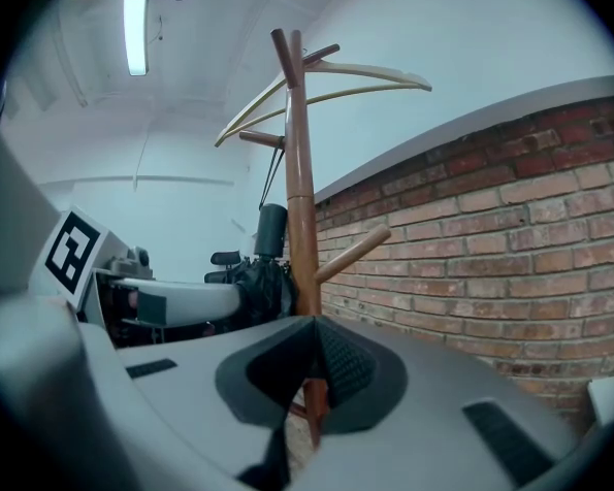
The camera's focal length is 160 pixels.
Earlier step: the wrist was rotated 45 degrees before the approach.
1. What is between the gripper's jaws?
The lower part of a brown wooden pole is seen between the jaws, but it isn't clear whether they are touching it.
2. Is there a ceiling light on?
Yes, a long ceiling light is lit at the top left.
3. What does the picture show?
A gray gripper with dark fingertips faces a wooden stand with pegs and hangers, next to a brick and white wall, with a black-and-white marker on the left.
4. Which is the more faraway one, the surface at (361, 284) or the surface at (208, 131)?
surface at (208, 131)
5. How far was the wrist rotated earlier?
45 degrees
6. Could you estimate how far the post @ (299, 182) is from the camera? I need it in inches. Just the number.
6.5
